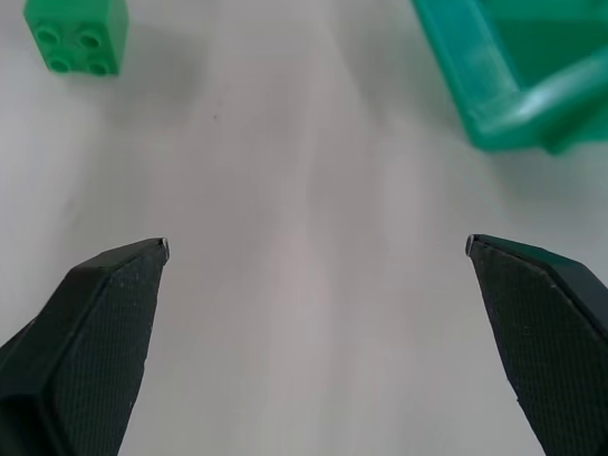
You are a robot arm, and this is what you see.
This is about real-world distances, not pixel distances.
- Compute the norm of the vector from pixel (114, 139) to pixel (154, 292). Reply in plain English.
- In the real scene, pixel (114, 139) and pixel (154, 292) are separated by 11.3cm, point to point.
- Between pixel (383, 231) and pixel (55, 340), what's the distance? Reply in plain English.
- Measured point to point, pixel (383, 231) and pixel (55, 340) are 14.8cm apart.
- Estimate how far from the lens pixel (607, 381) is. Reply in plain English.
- The depth at pixel (607, 381) is 6.2cm.
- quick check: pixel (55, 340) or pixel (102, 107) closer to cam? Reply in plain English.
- Weighing pixel (55, 340) against pixel (102, 107) for camera distance, the nearer is pixel (55, 340).
